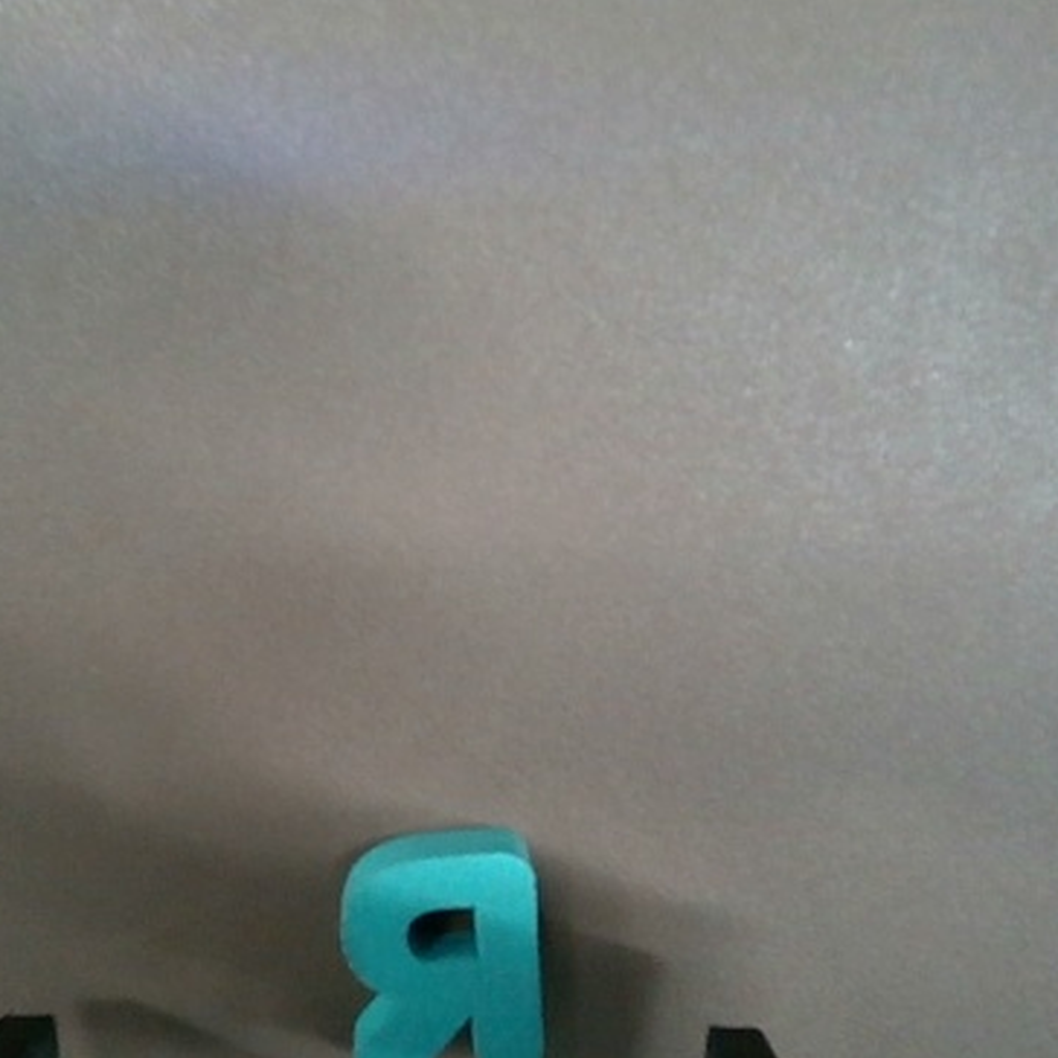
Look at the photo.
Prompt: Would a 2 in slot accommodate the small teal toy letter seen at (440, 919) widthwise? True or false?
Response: true

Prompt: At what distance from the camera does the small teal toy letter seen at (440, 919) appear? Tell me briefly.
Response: 5.7 in from the camera.

